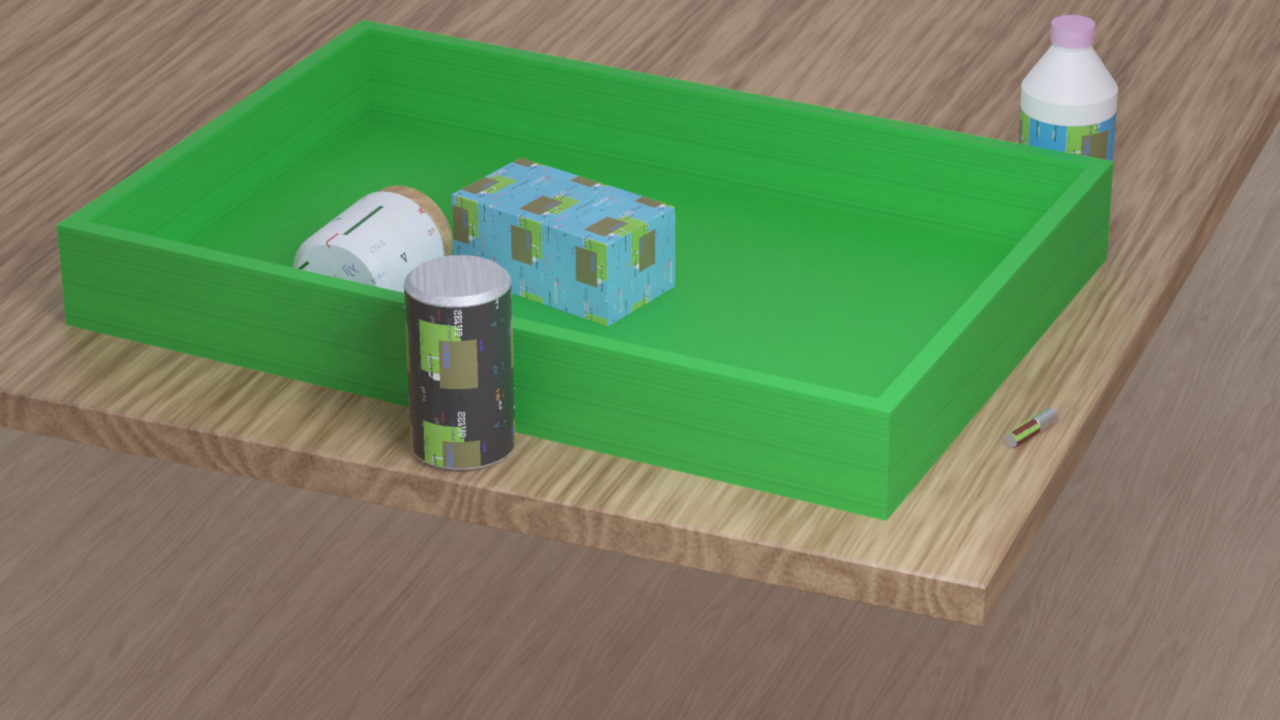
how far between the box near (568, 239) and the battery near (1031, 428)
No need to be exact.
Answer:
0.3 m
how wide is the can near (460, 362), more than 0.051 m?
Answer:
yes
